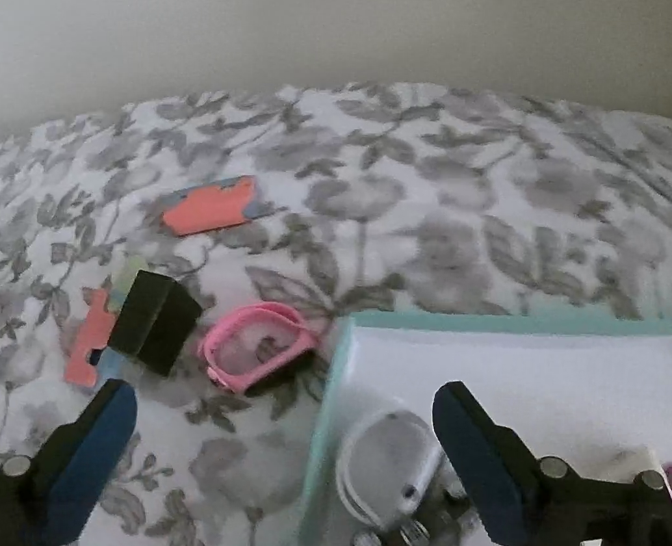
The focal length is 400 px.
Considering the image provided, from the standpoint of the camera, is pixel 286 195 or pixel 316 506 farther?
pixel 286 195

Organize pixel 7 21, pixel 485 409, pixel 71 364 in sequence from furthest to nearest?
pixel 7 21 > pixel 71 364 > pixel 485 409

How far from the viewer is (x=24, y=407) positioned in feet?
0.706

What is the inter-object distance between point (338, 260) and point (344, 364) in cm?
7.5

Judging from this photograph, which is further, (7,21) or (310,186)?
(7,21)

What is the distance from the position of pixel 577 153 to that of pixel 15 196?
602 mm

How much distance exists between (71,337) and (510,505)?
292 millimetres

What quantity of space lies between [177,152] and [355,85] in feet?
0.615

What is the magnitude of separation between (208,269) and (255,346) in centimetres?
7.0

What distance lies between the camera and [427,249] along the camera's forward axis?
0.816ft

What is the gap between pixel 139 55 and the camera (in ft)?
1.303

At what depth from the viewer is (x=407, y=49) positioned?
1.196 ft

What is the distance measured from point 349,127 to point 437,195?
0.349 feet

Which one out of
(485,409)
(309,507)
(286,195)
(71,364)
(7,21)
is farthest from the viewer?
(7,21)

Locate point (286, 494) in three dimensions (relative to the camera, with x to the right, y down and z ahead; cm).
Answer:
(-2.2, 11.4, 18.2)

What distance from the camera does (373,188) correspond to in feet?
0.942

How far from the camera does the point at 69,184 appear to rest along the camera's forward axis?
13.88 inches

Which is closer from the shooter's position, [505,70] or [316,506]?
[316,506]

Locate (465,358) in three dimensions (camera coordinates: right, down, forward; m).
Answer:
(0.071, 0.046, 0.207)

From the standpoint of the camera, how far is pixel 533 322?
191mm

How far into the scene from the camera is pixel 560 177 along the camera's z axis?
27.5 cm

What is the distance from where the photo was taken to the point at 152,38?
0.378 meters

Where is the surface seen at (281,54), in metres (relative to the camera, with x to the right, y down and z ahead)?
(-0.053, -0.238, 0.387)
